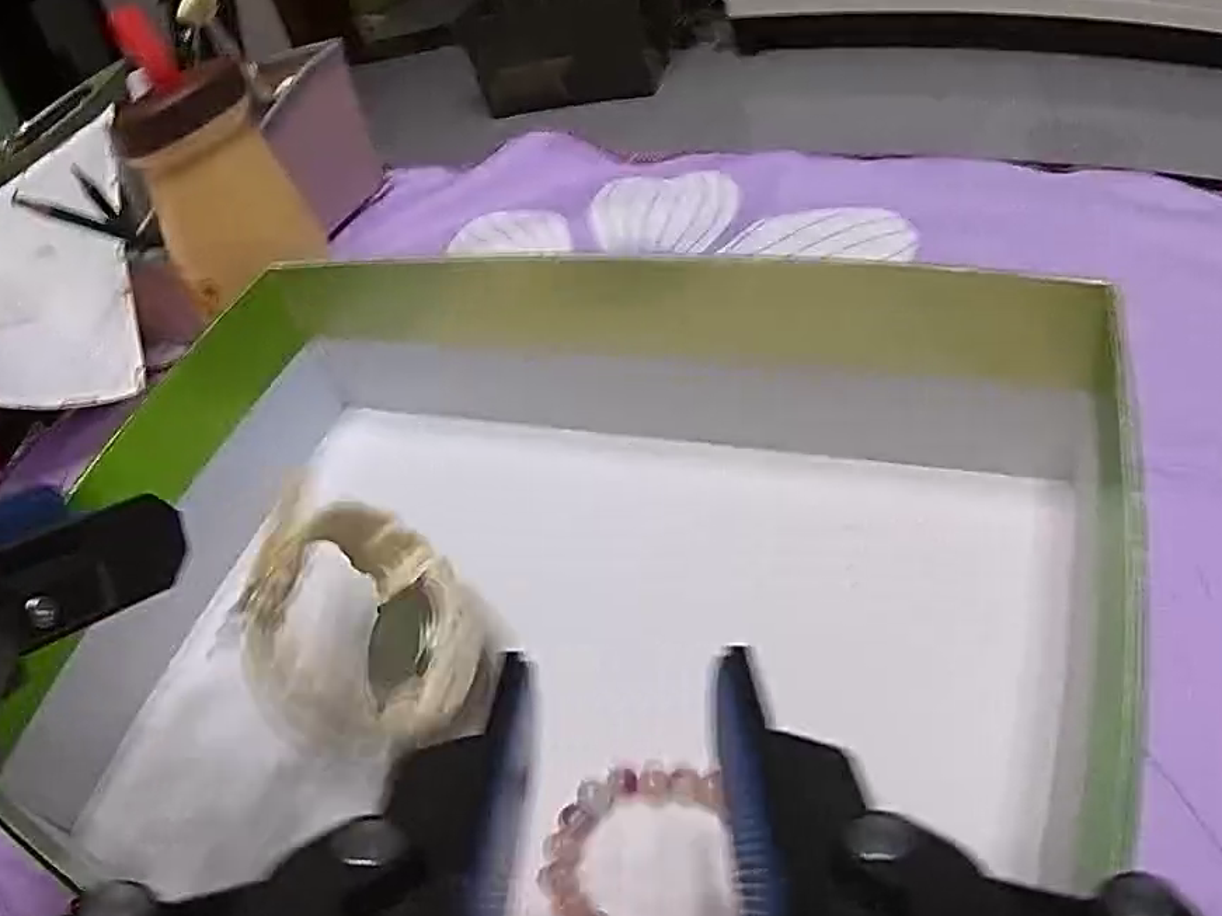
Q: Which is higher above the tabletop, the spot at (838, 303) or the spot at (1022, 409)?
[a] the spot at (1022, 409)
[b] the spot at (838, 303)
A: b
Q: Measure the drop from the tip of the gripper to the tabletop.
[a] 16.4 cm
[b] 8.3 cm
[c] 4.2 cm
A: b
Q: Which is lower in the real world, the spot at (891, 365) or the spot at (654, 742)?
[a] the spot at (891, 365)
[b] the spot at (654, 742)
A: b
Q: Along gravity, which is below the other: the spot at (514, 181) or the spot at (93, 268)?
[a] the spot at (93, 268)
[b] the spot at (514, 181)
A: b
